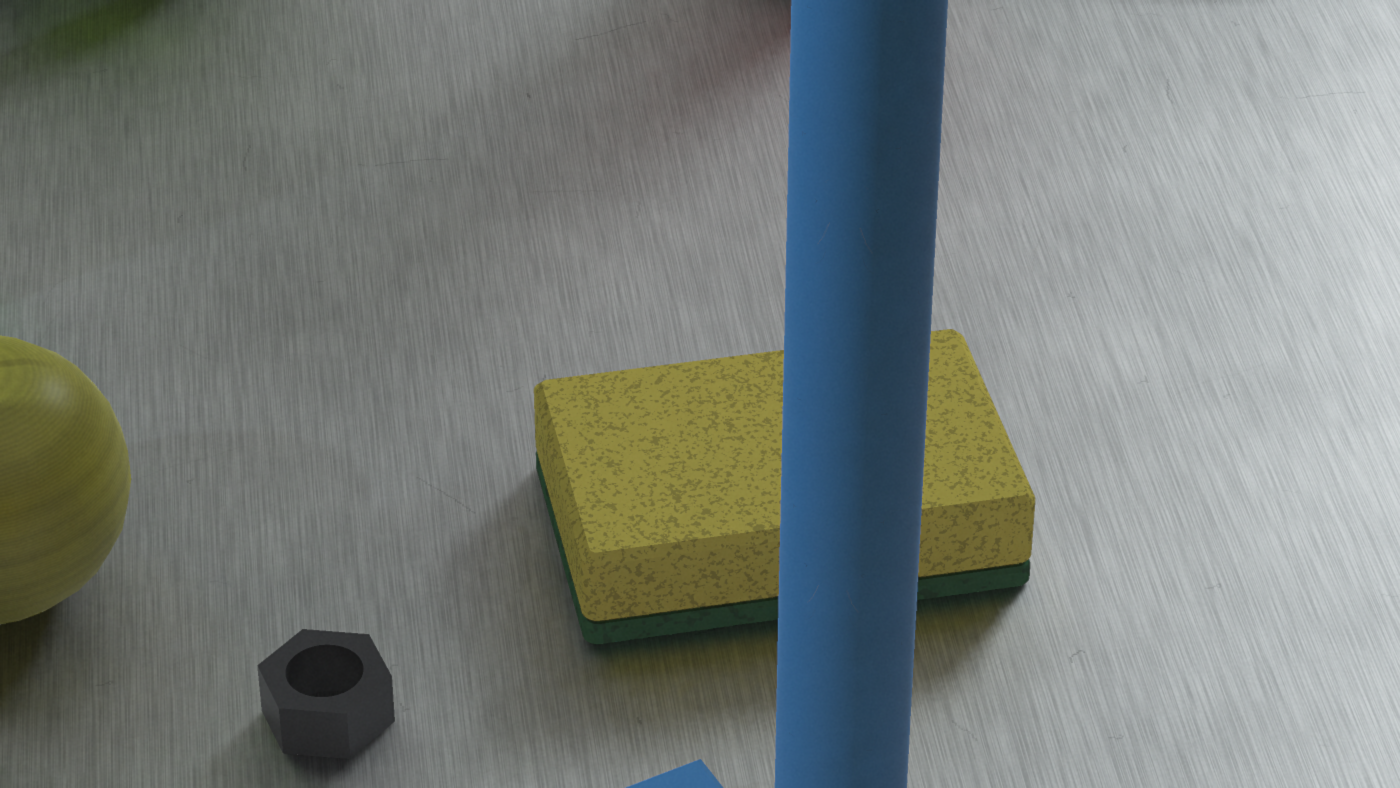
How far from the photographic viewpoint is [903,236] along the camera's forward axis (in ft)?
1.89

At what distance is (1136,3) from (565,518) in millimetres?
295

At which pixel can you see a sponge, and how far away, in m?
(708,491), 0.811 m

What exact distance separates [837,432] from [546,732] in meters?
0.21

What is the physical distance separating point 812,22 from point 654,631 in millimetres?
280

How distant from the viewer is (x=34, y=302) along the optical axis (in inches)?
35.85

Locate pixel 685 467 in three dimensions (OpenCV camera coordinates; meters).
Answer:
(-0.003, 0.017, 0.818)

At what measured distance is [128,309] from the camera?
90.8cm

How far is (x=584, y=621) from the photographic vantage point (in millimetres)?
807

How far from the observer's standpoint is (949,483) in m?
0.81

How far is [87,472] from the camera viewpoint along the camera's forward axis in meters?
0.79

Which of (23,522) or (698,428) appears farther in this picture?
(698,428)

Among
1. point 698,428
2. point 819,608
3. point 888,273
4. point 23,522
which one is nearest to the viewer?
point 888,273

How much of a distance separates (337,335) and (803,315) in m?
0.33

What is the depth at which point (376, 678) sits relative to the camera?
0.78m

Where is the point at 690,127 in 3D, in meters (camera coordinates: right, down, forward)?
(-0.003, -0.072, 0.974)

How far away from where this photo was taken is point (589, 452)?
2.696ft

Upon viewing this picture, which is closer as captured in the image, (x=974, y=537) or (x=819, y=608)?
(x=819, y=608)
